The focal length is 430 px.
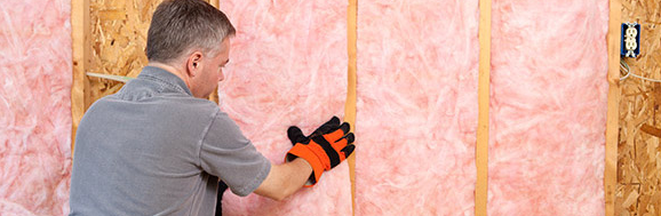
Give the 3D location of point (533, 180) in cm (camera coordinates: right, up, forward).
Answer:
(92, -33, 200)

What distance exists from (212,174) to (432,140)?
1.05 m

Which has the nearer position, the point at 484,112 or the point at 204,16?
the point at 204,16

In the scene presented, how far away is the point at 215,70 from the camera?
139cm

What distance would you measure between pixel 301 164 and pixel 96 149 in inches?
25.6

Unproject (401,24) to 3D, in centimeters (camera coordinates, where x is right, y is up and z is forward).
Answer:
(31, 36, 190)

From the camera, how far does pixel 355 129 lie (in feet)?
6.19

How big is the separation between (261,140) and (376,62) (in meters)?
0.60

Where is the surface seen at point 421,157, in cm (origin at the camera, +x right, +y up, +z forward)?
(40, -22, 193)

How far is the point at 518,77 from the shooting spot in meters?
1.97

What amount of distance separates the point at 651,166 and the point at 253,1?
2.17 m

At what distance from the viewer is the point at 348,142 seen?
1.80m

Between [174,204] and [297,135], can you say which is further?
[297,135]

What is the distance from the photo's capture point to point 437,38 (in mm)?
1920

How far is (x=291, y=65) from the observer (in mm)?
1819

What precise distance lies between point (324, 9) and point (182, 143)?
0.92 metres

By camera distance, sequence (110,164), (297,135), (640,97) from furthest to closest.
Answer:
1. (640,97)
2. (297,135)
3. (110,164)

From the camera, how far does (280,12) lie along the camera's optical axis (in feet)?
5.96

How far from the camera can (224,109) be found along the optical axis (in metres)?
1.81

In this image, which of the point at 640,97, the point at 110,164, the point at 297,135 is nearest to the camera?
the point at 110,164

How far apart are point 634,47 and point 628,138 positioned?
469 millimetres

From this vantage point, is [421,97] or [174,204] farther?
[421,97]

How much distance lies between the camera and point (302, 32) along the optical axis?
1826mm
